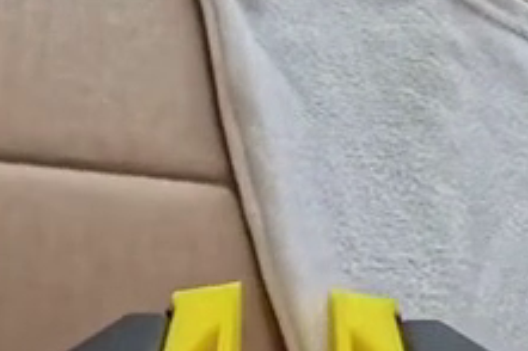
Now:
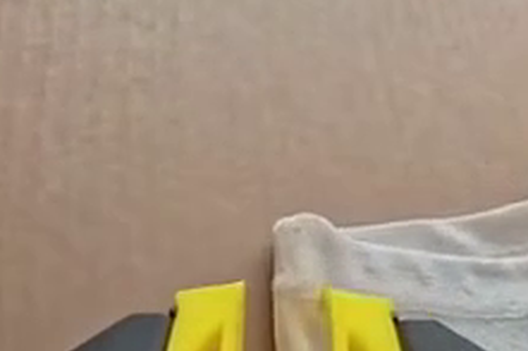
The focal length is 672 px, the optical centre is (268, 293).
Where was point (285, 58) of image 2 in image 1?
out of view
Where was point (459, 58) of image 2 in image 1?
out of view
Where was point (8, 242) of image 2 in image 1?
out of view
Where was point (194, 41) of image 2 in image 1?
out of view
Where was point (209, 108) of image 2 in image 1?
out of view
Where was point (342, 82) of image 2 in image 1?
out of view
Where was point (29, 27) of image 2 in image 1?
out of view
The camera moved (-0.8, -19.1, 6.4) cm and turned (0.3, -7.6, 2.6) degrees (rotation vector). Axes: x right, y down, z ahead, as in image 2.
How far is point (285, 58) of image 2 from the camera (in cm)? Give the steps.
Same point in image 1: out of view, so can't triangulate
Estimated depth ~ 32.7 cm
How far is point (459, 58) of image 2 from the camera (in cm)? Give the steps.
Same point in image 1: out of view, so can't triangulate
Estimated depth ~ 36.3 cm
